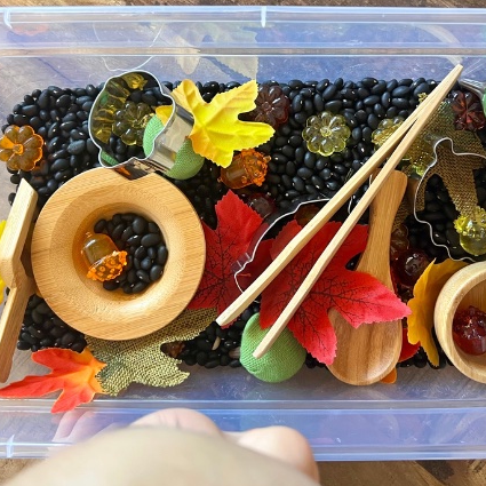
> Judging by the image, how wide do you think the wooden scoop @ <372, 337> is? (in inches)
1.5 inches
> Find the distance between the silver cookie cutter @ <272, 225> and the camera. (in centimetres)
48.1 centimetres
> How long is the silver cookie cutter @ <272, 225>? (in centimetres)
8.5 centimetres
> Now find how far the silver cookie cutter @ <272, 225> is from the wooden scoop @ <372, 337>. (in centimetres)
7.7 centimetres
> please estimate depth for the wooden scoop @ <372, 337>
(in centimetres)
47.9 centimetres
